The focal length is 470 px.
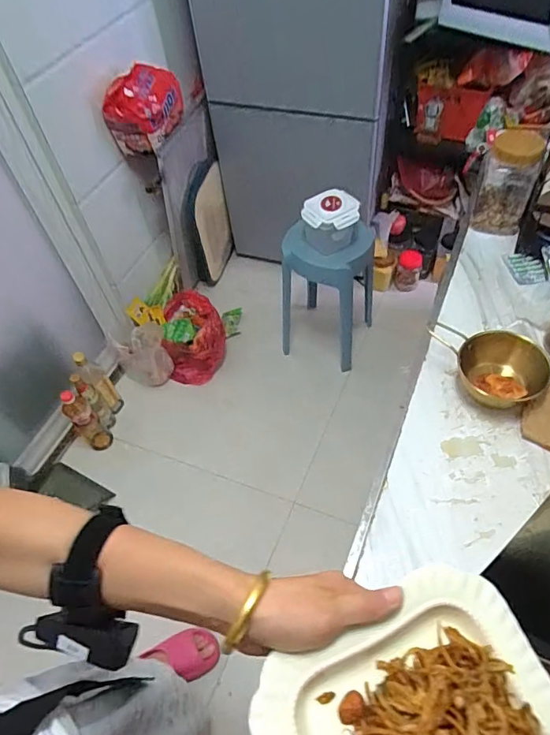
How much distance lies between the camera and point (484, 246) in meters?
0.990

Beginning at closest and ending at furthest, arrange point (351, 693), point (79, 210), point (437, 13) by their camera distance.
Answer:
point (351, 693) < point (79, 210) < point (437, 13)

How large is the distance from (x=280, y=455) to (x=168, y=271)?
0.857 meters

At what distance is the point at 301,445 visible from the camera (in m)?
1.824

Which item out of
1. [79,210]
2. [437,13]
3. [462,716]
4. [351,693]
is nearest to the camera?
[462,716]

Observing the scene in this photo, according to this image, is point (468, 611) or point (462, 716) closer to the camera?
point (462, 716)

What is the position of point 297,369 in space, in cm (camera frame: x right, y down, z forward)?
(9.2, 1.6, 186.8)

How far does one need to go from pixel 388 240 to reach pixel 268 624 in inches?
74.05

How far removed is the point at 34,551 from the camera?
31.9 cm

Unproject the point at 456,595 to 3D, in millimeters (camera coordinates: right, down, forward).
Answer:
(140, 176, 339)

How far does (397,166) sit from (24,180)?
4.487ft

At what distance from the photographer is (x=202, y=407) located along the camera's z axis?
1.839 metres

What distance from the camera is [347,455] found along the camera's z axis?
1.620 metres

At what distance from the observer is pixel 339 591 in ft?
1.058

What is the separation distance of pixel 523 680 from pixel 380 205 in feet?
6.223

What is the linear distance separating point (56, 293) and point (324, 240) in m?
0.841

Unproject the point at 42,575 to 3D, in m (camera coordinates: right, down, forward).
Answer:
(-0.160, 0.145, 0.320)

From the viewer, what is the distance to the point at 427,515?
2.075ft

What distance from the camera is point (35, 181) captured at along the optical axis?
131.3 centimetres

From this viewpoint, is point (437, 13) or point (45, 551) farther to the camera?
point (437, 13)

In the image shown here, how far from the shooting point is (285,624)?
0.993 feet

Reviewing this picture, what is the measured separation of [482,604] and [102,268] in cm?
158.5

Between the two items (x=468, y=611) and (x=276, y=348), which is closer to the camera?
(x=468, y=611)
